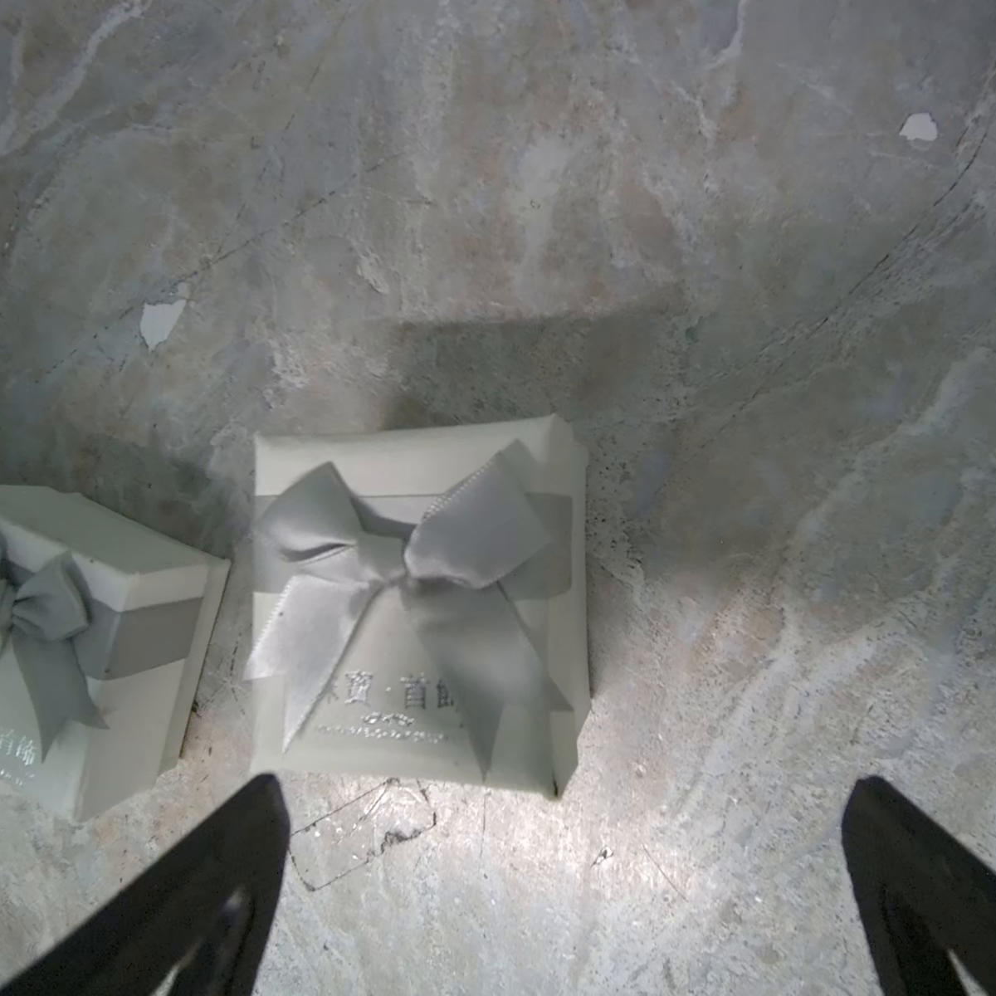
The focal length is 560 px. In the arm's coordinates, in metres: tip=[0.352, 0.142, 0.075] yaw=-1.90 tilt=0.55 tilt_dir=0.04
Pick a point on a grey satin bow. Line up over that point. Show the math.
Grey satin bow: pixel (480, 534)
Going straight down, the gripper lands at: (614, 685)
Error right in the image ≈ -0.022 m
Error up in the image ≈ 0.043 m
Image right, in the arm's axes = (cos(yaw), sin(yaw)) = (cos(-1.90), sin(-1.90)) = (-0.323, -0.946)
Image up, in the arm's axes = (-sin(yaw), cos(yaw)) = (0.946, -0.323)
Move = error right × image right + error up × image up = -0.022 × (-0.323, -0.946) + 0.043 × (0.946, -0.323) = (0.048, 0.007) m
Target = tip + move = (0.352, 0.142) + (0.048, 0.007) = (0.400, 0.149) m
Distance to move = √(0.048² + 0.007²) = 0.049 m
Lined up before moving (within 0.02 m)? 0.049 ≥ 0.02, so no
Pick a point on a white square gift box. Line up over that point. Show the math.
White square gift box: pixel (419, 627)
Going straight down, the gripper lands at: (614, 685)
Error right in the image ≈ -0.035 m
Error up in the image ≈ 0.025 m
Image right, in the arm's axes = (cos(yaw), sin(yaw)) = (cos(-1.90), sin(-1.90)) = (-0.323, -0.946)
Image up, in the arm's axes = (-sin(yaw), cos(yaw)) = (0.946, -0.323)
Move = error right × image right + error up × image up = -0.035 × (-0.323, -0.946) + 0.025 × (0.946, -0.323) = (0.035, 0.025) m
Target = tip + move = (0.352, 0.142) + (0.035, 0.025) = (0.387, 0.167) m
Distance to move = √(0.035² + 0.025²) = 0.043 m
Lined up before moving (within 0.02 m)? 0.043 ≥ 0.02, so no
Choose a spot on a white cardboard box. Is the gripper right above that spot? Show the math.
White cardboard box: pixel (137, 568)
Going straight down, the gripper lands at: (614, 685)
Error right in the image ≈ -0.136 m
Error up in the image ≈ 0.033 m
Image right, in the arm's axes = (cos(yaw), sin(yaw)) = (cos(-1.90), sin(-1.90)) = (-0.323, -0.946)
Image up, in the arm's axes = (-sin(yaw), cos(yaw)) = (0.946, -0.323)
Move = error right × image right + error up × image up = -0.136 × (-0.323, -0.946) + 0.033 × (0.946, -0.323) = (0.075, 0.118) m
Target = tip + move = (0.352, 0.142) + (0.075, 0.118) = (0.427, 0.260) m
Distance to move = √(0.075² + 0.118²) = 0.140 m
Lined up (within 0.02 m)? 0.140 ≥ 0.02, so no
